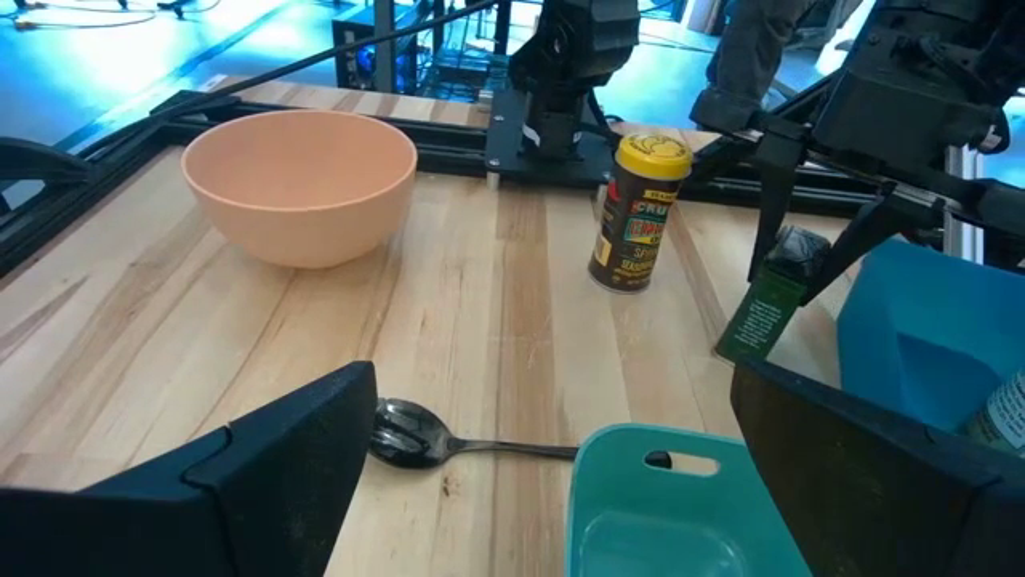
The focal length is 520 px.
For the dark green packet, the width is 3cm.
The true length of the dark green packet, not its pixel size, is 9cm.
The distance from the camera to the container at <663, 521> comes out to 25cm.
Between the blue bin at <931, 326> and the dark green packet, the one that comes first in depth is the dark green packet.
